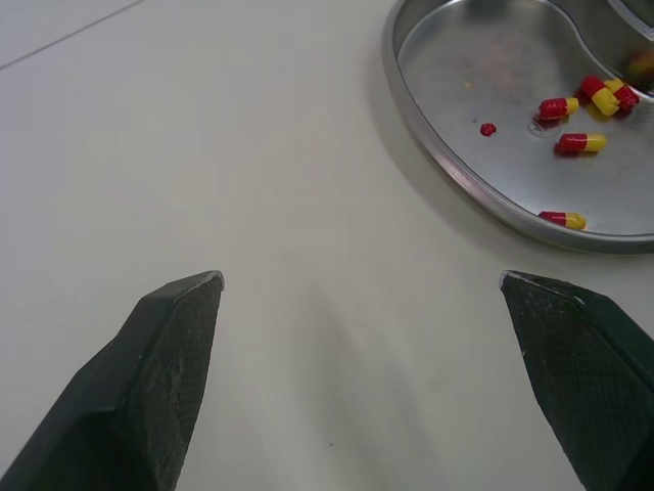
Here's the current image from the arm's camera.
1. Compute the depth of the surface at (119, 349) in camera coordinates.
6.1 cm
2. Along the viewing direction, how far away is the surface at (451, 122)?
20.4 cm
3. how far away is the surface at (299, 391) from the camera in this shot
15.9 cm
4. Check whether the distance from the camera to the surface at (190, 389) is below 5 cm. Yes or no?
no
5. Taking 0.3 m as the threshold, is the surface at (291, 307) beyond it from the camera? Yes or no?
no
